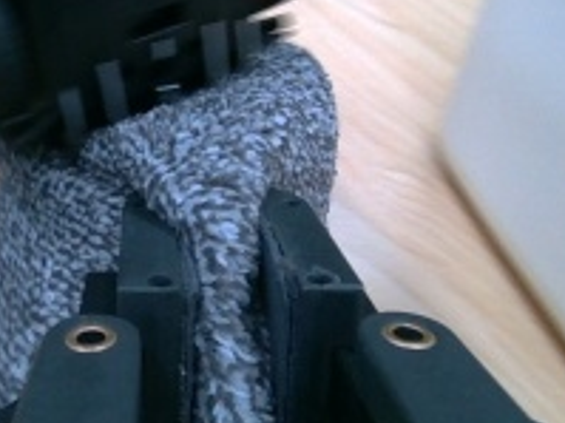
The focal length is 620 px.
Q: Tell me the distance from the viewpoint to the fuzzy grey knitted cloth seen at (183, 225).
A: 8.5 centimetres
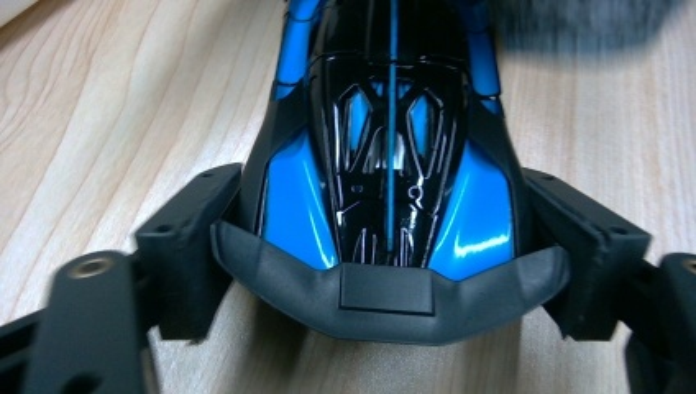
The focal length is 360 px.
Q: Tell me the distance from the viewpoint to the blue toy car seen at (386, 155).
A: 7.9 centimetres
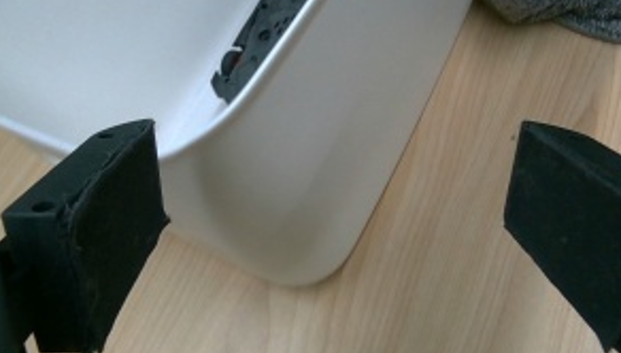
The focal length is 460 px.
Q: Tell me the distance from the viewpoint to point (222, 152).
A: 13.3 centimetres
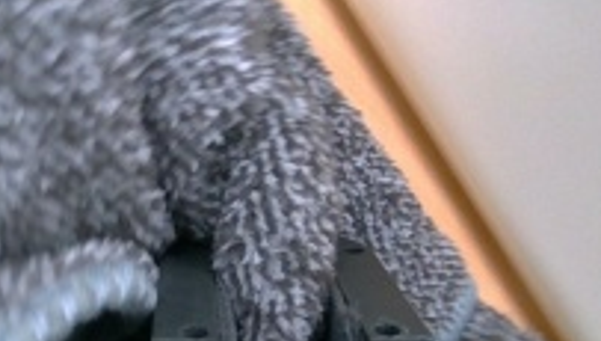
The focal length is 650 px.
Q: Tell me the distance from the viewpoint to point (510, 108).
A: 17.0 centimetres
